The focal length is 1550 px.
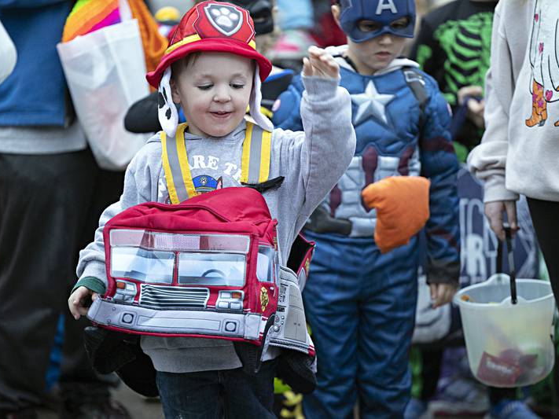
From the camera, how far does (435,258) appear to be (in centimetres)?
619

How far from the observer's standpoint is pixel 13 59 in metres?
5.07

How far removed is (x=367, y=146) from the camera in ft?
19.2

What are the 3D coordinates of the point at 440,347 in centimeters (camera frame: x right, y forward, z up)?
(76, 734, -65)

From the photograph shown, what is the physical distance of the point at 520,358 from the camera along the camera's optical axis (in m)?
5.67

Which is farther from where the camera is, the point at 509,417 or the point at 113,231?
the point at 509,417

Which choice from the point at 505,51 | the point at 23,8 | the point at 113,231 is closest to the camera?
the point at 113,231

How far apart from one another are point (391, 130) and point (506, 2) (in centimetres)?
87

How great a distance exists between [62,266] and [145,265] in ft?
9.39

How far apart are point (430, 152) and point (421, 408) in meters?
1.81

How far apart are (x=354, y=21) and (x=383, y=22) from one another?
0.12 m

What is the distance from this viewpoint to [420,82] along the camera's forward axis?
6.02 m

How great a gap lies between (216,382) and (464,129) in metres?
3.32

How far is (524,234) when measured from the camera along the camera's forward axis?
737 centimetres

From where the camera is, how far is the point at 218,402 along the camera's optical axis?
4495 mm

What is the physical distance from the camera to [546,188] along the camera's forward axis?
15.2 feet

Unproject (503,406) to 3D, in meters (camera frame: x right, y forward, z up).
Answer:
(1.02, 7.08, -0.90)

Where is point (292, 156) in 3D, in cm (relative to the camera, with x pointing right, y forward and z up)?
(4, 444, 15)

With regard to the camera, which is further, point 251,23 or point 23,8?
point 23,8

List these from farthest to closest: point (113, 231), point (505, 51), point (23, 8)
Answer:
point (23, 8) → point (505, 51) → point (113, 231)

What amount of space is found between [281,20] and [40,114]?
5.87 m

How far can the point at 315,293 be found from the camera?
6.01 meters
